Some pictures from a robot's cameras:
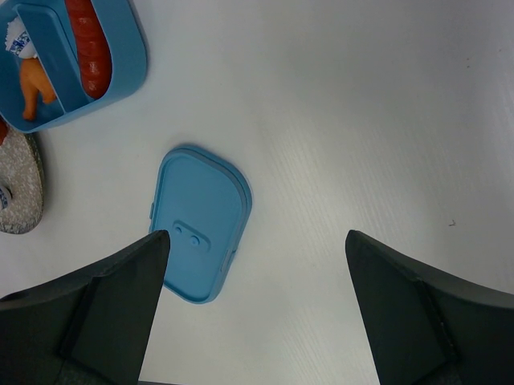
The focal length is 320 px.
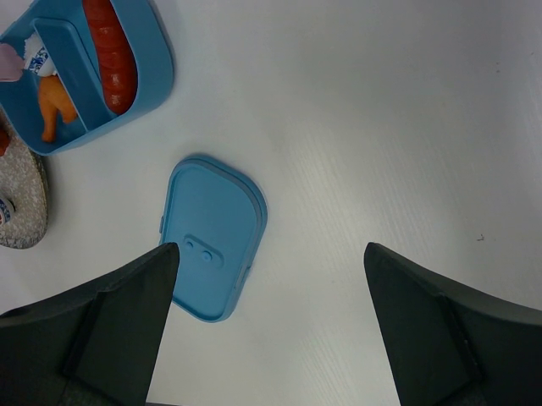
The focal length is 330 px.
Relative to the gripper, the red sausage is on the left.
